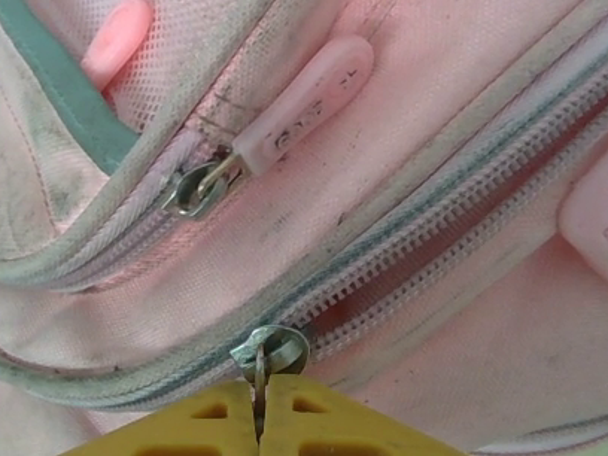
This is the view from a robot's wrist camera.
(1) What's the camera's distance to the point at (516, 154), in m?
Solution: 0.115
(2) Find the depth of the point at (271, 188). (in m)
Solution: 0.118
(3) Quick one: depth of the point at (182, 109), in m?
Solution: 0.108
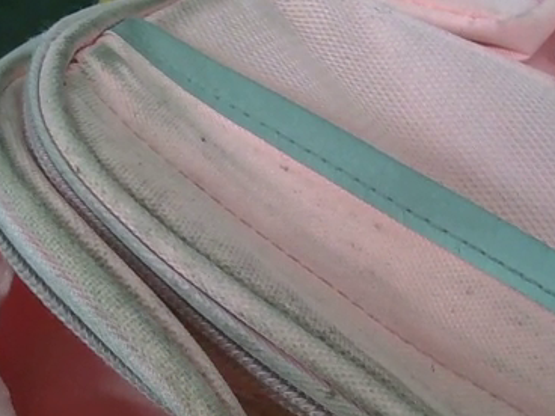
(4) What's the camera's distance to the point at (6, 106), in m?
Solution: 0.106
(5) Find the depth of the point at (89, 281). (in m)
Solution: 0.086
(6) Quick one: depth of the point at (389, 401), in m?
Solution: 0.089
